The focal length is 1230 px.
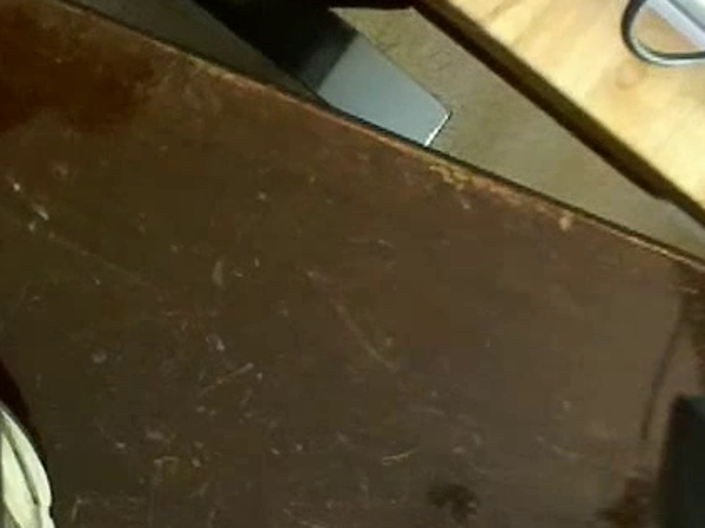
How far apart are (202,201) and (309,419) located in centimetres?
10.9

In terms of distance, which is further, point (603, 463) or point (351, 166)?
point (603, 463)

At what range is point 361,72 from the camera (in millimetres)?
1124

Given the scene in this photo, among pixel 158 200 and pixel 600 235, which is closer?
pixel 158 200

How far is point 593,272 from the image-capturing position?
56.7 cm

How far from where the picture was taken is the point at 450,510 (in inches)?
22.54

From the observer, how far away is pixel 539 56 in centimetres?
54.4

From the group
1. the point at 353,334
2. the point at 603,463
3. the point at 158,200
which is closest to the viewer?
the point at 158,200

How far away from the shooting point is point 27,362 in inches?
19.70

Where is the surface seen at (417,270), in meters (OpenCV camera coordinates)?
(0.026, 0.003, 0.542)

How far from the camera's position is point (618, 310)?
0.575 meters

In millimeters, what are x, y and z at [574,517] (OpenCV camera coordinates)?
(99, 116, 593)

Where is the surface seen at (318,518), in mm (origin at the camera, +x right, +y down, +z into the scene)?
(-16, 114, 554)

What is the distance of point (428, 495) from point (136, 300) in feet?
0.533

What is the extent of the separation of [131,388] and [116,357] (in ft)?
0.049

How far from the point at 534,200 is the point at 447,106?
68.1 centimetres

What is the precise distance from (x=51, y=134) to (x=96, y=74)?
30 millimetres

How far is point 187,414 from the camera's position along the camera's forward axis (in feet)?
1.724

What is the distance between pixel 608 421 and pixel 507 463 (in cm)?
4.9

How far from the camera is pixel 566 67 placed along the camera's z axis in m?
0.549

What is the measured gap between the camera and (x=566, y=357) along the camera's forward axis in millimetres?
573

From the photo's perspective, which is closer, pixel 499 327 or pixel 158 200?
pixel 158 200

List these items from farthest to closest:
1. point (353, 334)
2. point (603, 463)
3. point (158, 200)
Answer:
1. point (603, 463)
2. point (353, 334)
3. point (158, 200)
